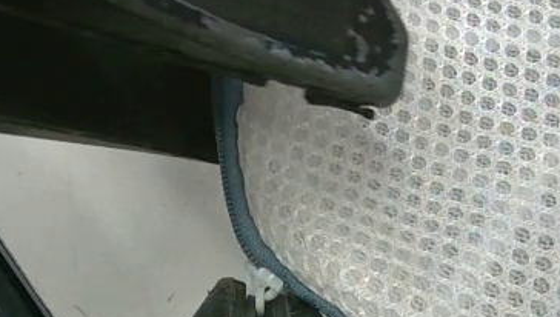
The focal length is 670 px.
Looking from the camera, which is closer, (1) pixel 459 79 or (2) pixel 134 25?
(2) pixel 134 25

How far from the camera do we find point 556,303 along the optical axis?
0.122m

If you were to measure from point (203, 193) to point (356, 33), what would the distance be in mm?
184

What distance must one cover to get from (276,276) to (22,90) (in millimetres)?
76

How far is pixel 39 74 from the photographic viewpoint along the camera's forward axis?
0.157 m

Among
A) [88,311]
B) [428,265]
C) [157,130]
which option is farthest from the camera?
[88,311]

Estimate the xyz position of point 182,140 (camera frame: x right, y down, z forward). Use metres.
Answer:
(-0.024, -0.004, 0.166)

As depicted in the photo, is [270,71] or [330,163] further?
[330,163]

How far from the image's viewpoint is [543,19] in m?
0.143

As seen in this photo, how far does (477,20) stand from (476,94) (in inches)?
0.70

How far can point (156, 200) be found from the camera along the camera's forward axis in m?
0.281

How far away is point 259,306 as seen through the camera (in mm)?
125

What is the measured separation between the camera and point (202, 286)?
261 millimetres

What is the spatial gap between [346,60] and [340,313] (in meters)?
0.048

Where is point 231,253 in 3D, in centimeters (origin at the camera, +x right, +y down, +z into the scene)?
(-1.9, 3.8, 26.5)

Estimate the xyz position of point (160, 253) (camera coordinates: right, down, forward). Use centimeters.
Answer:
(-4.9, 3.9, 27.1)

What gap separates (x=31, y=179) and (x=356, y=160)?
0.670 ft

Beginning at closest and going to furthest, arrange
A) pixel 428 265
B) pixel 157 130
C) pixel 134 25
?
1. pixel 134 25
2. pixel 428 265
3. pixel 157 130

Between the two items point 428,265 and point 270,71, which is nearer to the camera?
point 270,71

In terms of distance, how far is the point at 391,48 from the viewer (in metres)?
0.107

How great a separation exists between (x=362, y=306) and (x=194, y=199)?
0.161m

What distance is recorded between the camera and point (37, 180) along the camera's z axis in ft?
0.971

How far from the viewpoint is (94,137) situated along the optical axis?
161 millimetres
